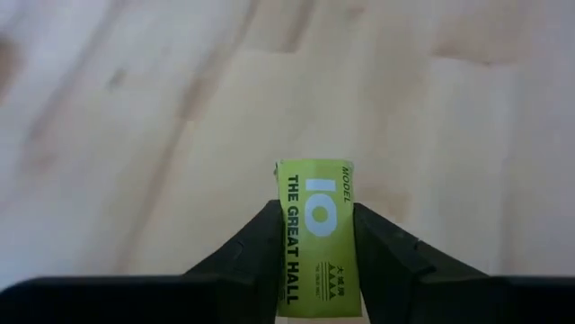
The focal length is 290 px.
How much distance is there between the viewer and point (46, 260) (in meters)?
0.17

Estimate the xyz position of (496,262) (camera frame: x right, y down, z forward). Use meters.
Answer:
(0.096, 0.045, 0.134)

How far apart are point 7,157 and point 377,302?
10.12 inches

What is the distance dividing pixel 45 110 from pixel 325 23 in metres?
0.21

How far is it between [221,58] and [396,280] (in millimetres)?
187

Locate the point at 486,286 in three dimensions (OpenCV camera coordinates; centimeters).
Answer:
(2.7, 1.7, 4.0)

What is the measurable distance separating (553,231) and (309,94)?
5.63 inches

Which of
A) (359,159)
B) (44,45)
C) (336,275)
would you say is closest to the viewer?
(336,275)

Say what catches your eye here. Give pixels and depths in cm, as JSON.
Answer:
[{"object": "small yellow-green box", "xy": [314, 224], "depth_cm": 9.3}]

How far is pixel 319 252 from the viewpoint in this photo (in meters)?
0.09

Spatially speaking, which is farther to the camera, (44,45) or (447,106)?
(44,45)

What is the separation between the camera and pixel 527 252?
0.438ft

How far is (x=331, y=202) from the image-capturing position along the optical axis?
0.10 meters

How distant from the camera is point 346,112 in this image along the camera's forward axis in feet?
0.57

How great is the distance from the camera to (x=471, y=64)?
17.4 centimetres

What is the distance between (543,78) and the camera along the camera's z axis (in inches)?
6.44

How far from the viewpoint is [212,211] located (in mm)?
164
